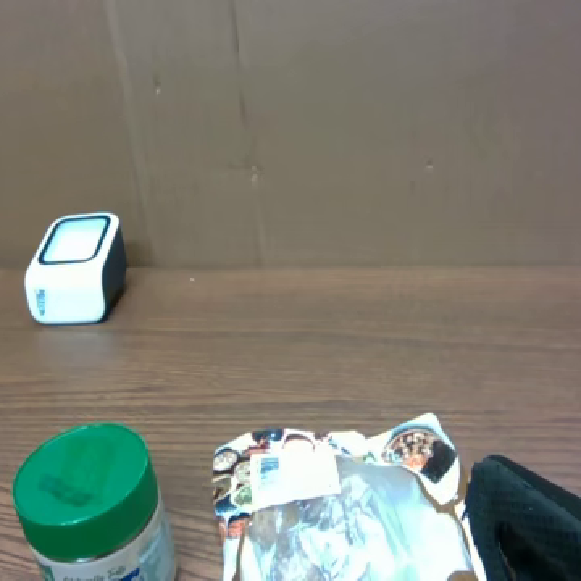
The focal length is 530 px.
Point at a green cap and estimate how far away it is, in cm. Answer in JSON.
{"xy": [84, 491], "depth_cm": 23.8}
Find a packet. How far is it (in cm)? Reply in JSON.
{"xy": [339, 502], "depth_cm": 27.4}
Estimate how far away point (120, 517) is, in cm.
23.0
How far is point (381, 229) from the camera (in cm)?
59.5
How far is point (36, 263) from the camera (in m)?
0.580
